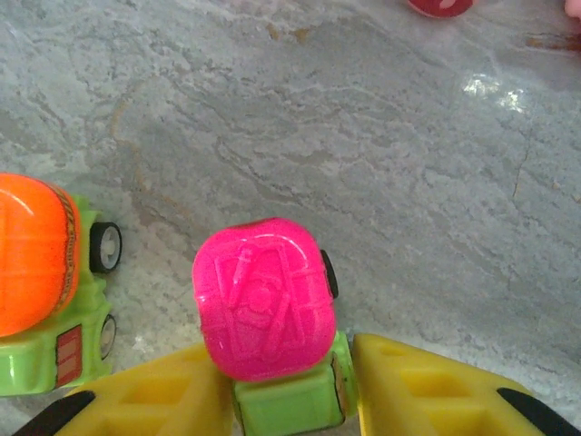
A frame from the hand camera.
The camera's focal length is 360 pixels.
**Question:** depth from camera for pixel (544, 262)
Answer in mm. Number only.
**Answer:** 100

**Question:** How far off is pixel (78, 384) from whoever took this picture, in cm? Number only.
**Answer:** 7.8

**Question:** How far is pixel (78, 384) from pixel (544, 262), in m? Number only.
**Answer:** 0.124

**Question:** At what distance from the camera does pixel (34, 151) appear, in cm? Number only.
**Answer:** 9.4

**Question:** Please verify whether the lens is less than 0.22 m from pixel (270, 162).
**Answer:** yep

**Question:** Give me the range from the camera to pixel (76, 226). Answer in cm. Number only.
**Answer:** 7.2

